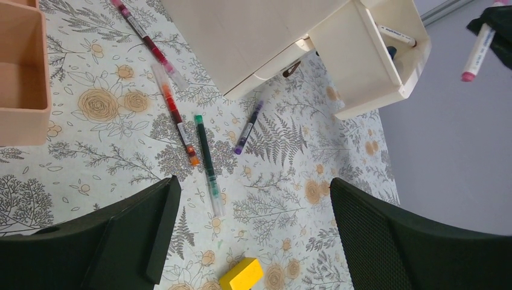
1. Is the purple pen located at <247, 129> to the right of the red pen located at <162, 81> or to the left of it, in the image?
Right.
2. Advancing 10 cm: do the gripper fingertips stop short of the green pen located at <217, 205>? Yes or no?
No.
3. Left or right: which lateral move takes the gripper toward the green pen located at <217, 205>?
Left.
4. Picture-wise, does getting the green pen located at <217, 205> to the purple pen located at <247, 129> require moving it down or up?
Up.
